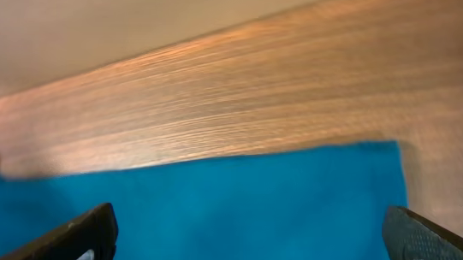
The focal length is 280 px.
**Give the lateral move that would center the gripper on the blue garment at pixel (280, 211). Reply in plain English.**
Compared with the fingertips, the blue garment at pixel (280, 211) sits off to the side by 21 mm to the right.

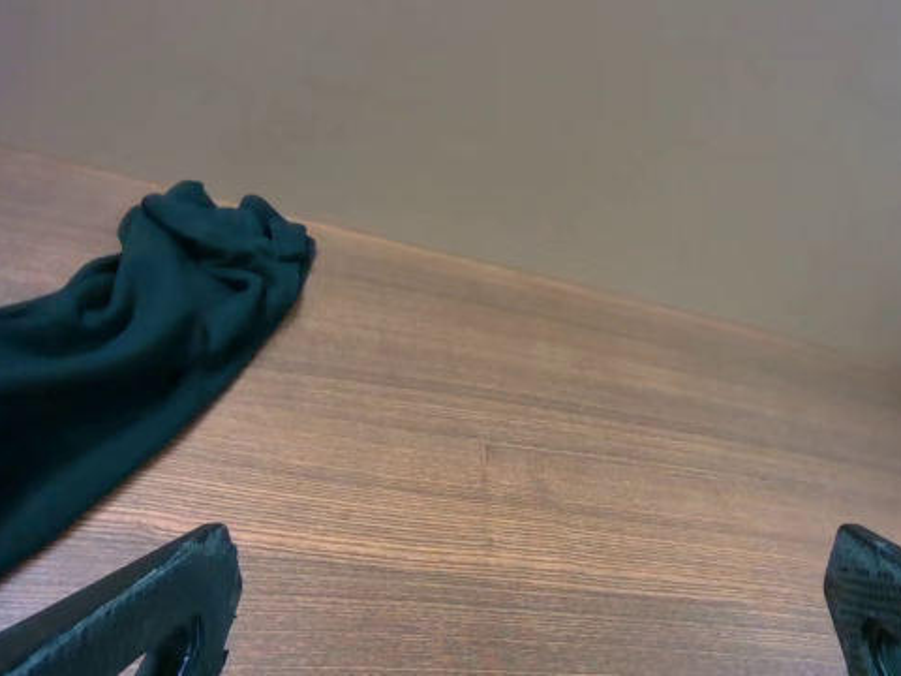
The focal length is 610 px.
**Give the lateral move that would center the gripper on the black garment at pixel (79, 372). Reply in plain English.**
Compared with the fingertips, the black garment at pixel (79, 372) sits off to the side by 208 mm to the left.

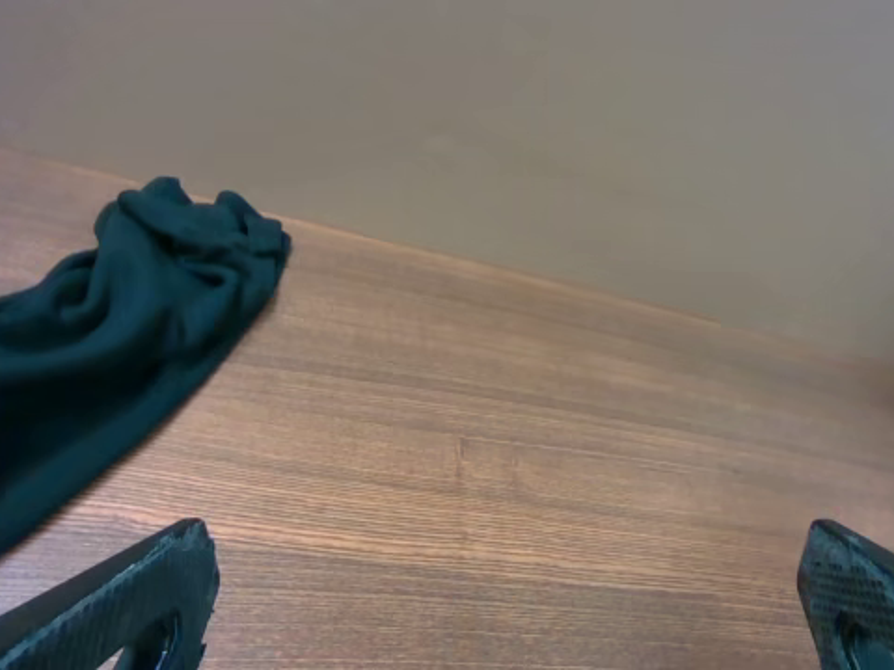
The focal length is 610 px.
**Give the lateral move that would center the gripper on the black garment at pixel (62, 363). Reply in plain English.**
Compared with the fingertips, the black garment at pixel (62, 363) sits off to the side by 209 mm to the left.

